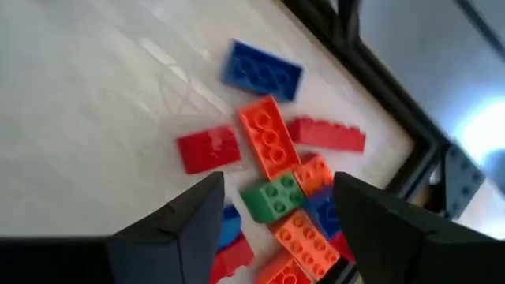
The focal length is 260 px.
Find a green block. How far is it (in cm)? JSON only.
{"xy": [272, 198], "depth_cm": 21.8}
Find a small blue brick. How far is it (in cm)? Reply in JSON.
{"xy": [230, 227], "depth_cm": 19.9}
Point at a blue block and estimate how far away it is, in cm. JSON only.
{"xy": [258, 72], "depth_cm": 21.4}
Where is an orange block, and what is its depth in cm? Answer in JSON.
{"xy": [267, 133], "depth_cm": 21.4}
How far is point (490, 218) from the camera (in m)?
0.304
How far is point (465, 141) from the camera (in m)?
0.291
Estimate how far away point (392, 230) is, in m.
0.067
